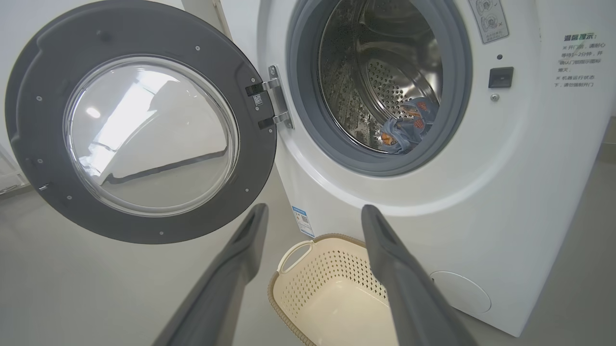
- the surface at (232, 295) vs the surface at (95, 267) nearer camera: The surface at (232, 295).
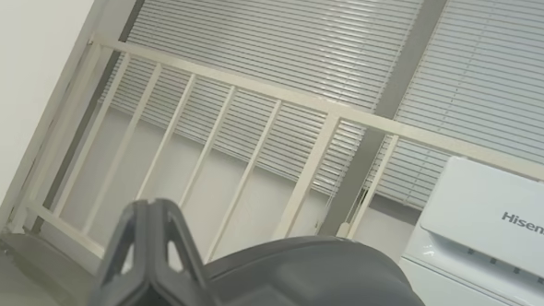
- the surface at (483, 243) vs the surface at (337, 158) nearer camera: The surface at (483, 243).
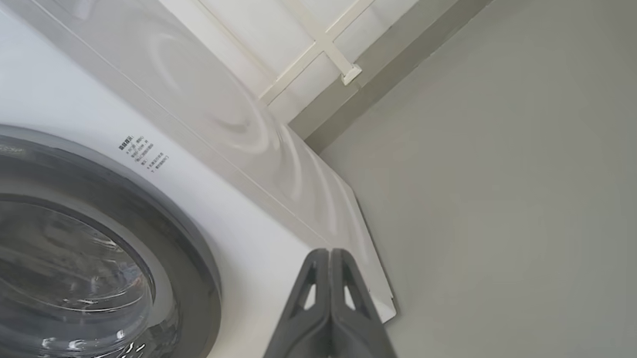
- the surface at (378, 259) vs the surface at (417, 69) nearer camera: The surface at (378, 259).
